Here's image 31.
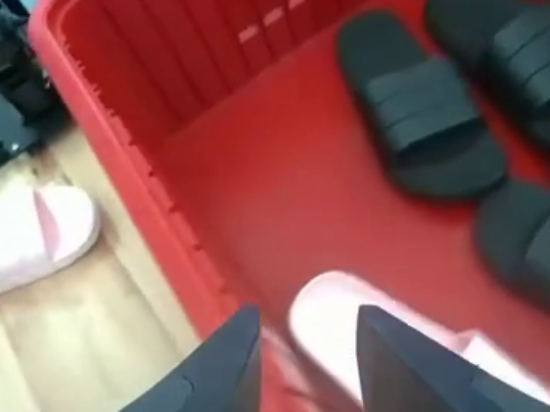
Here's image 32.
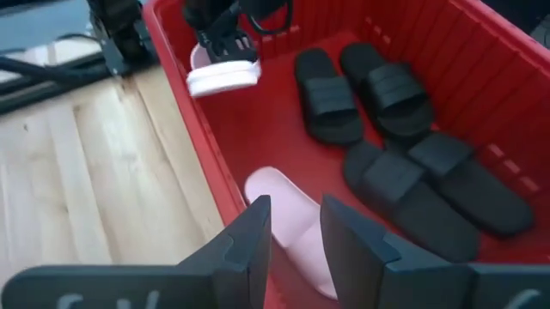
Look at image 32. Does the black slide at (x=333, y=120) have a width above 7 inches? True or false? false
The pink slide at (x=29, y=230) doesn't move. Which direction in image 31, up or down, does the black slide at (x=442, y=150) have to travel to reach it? down
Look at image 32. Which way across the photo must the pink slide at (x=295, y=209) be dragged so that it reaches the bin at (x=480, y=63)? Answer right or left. right
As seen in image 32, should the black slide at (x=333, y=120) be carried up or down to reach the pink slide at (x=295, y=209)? down
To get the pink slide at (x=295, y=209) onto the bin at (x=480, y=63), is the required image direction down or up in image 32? up
